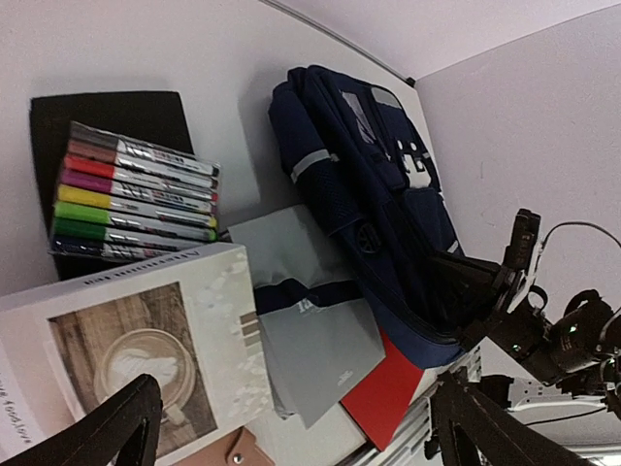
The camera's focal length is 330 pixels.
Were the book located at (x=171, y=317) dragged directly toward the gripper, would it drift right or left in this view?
right
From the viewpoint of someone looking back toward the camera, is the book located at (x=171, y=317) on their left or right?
right
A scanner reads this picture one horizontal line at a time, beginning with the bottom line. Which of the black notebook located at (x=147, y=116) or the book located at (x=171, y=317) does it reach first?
the book
